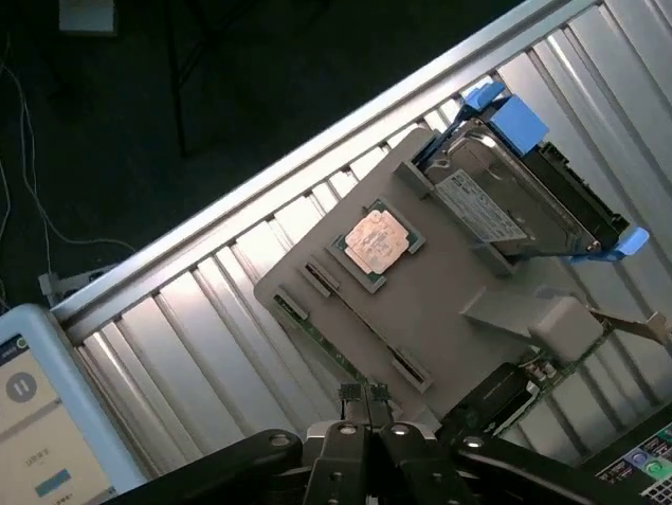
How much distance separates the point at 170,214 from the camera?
1.20 m

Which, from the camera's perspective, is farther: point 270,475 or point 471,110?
point 471,110

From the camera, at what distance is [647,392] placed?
0.37 meters

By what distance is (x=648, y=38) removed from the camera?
379 millimetres

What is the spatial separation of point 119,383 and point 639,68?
1.792 ft

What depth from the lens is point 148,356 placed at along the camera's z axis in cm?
36.1

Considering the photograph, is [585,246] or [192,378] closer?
[585,246]

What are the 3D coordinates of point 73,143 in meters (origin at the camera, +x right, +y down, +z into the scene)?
(-0.768, -0.319, 1.210)

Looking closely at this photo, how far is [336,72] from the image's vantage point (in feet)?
3.95

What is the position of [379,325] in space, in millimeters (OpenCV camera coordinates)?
(37, 63, 358)

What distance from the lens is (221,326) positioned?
14.29 inches

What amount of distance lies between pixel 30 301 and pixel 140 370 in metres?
1.10

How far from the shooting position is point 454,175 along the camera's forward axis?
11.06 inches

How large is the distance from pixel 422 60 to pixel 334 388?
1110 millimetres

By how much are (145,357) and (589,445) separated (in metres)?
0.40

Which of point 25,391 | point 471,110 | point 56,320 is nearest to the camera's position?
point 471,110

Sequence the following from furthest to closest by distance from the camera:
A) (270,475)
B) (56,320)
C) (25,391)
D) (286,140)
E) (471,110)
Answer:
1. (286,140)
2. (56,320)
3. (25,391)
4. (471,110)
5. (270,475)

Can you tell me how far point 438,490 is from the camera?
0.249 ft

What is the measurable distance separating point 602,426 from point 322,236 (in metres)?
0.30

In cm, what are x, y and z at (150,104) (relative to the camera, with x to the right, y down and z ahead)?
(-53.9, -43.2, 120.8)

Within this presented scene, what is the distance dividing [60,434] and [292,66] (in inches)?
43.97

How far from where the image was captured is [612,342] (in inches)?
14.66

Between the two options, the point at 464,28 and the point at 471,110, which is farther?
the point at 464,28
